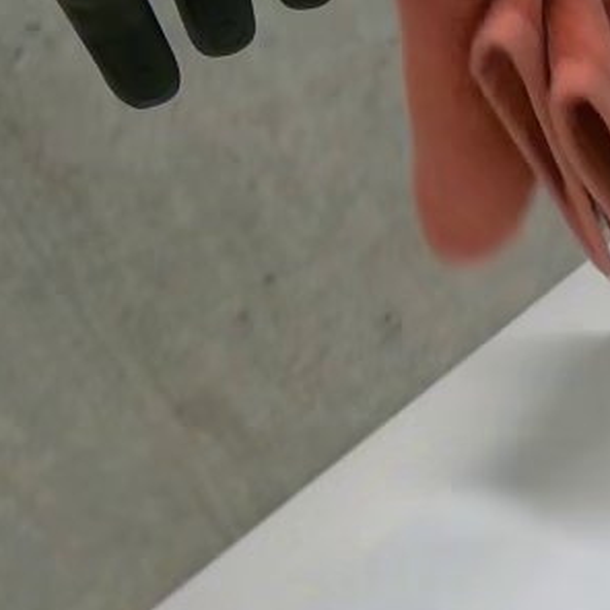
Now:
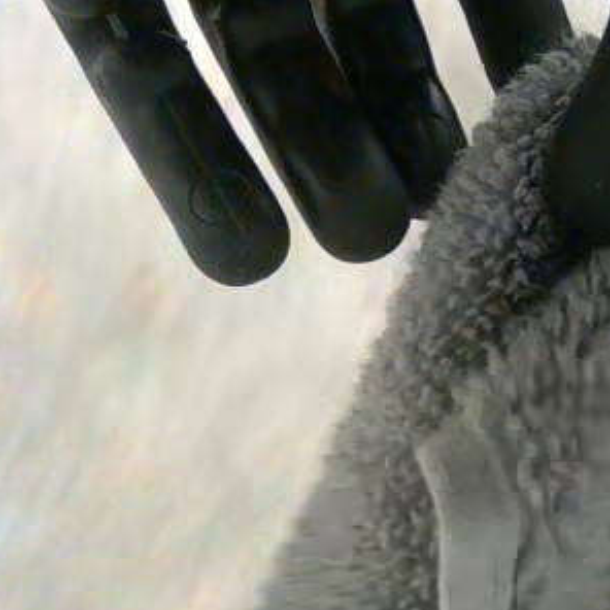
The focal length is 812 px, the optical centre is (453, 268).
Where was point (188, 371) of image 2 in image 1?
out of view
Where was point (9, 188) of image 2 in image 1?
out of view
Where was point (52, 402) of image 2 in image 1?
out of view
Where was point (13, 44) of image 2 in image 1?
out of view
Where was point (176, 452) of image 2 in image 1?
out of view
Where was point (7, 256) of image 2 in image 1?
out of view
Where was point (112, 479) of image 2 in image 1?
out of view
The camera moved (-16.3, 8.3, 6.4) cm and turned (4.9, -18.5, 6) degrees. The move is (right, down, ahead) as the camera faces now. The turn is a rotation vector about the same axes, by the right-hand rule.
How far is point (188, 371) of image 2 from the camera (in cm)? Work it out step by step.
Same point in image 1: out of view, so can't triangulate
Depth ≈ 52.5 cm
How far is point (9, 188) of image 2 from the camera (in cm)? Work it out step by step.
Same point in image 1: out of view, so can't triangulate
Depth ≈ 52.0 cm
